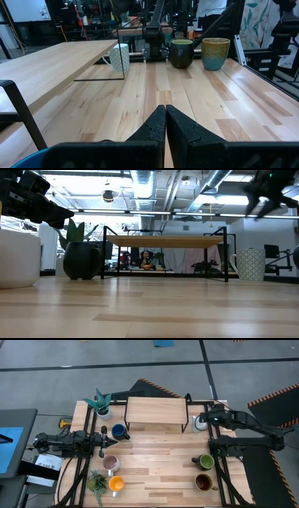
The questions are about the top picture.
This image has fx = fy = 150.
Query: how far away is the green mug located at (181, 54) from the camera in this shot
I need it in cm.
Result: 62.0 cm.
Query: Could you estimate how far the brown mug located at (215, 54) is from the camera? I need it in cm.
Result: 57.5 cm.
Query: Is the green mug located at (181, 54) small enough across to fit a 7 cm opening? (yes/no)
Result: No.
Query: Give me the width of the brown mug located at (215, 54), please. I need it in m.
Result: 0.097 m.
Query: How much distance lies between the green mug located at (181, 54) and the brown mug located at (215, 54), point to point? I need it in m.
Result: 0.130 m.
